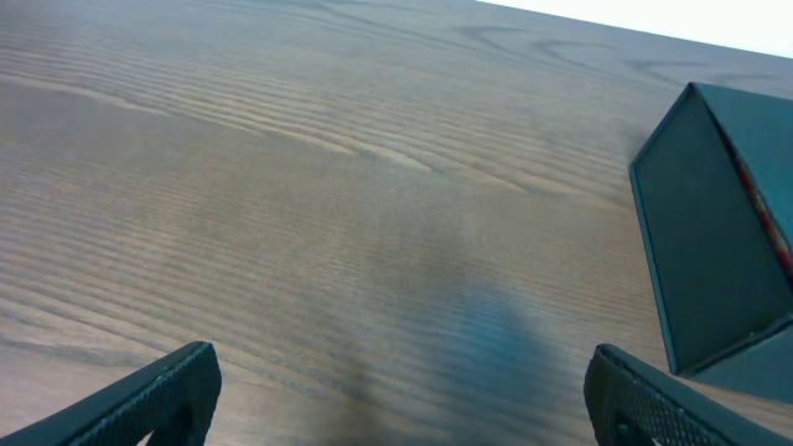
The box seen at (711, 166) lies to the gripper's right.
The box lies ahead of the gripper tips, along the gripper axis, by 6.1 inches.
